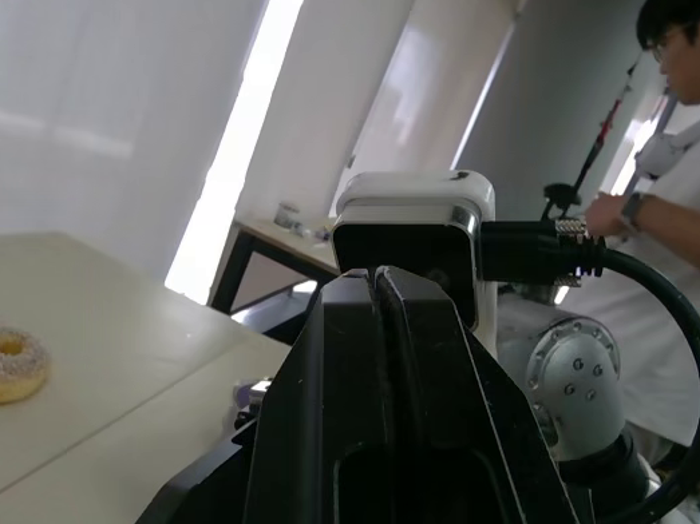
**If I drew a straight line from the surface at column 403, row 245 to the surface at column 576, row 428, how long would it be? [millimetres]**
155 millimetres

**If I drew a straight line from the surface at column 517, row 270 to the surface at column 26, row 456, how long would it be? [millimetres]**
398 millimetres

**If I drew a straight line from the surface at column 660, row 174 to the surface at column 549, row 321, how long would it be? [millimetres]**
883 millimetres

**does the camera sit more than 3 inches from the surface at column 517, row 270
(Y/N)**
Y

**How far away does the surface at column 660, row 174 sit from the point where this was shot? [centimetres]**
97 centimetres

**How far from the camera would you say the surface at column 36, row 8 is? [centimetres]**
77 centimetres

